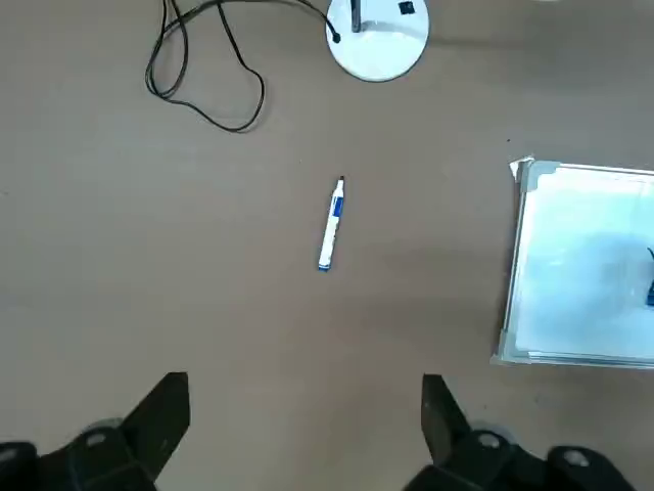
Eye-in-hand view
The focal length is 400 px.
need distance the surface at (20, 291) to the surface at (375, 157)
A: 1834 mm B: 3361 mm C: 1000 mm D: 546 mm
D
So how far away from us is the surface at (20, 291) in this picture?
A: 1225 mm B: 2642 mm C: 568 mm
C
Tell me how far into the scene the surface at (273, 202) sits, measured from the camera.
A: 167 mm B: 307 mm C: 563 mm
C
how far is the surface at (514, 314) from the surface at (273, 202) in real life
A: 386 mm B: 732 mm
A
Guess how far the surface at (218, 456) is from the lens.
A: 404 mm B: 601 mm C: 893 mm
B
